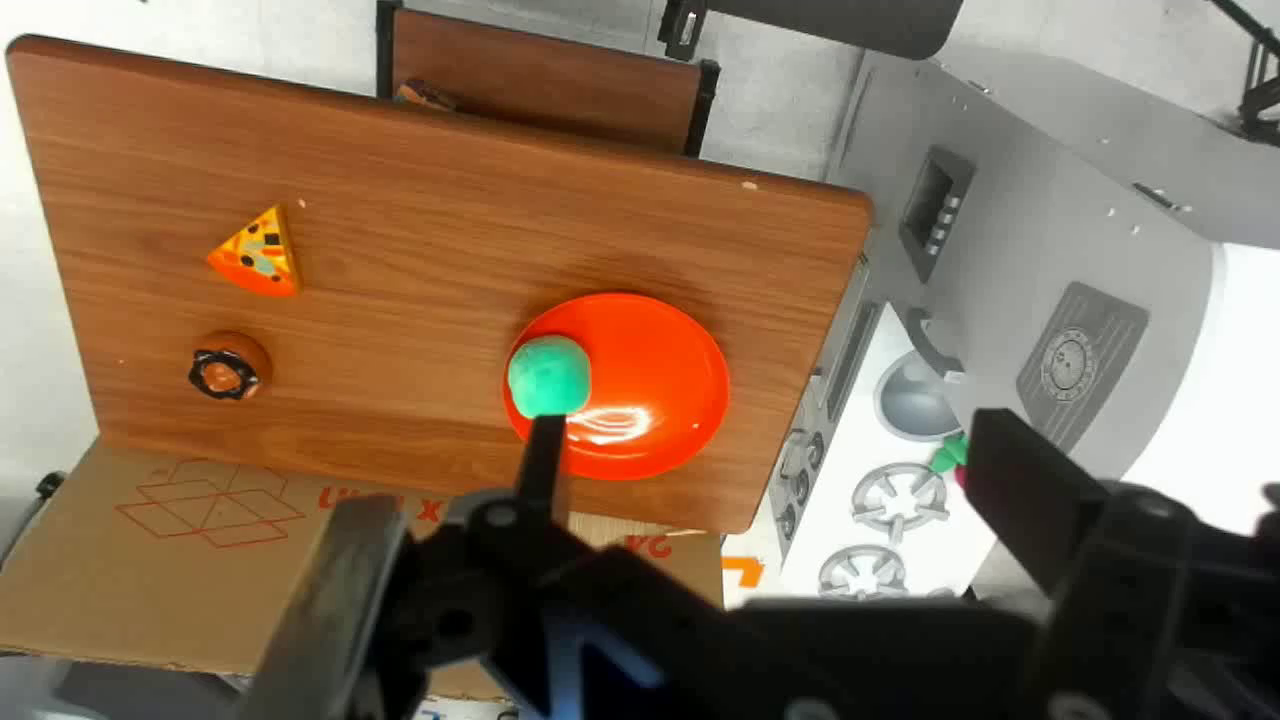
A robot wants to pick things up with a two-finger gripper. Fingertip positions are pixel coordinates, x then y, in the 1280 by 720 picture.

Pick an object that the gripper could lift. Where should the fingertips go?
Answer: [[195, 331], [279, 388]]

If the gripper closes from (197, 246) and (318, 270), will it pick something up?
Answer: Yes

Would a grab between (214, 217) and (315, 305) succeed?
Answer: Yes

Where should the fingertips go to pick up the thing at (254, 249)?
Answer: [[227, 218], [316, 294]]

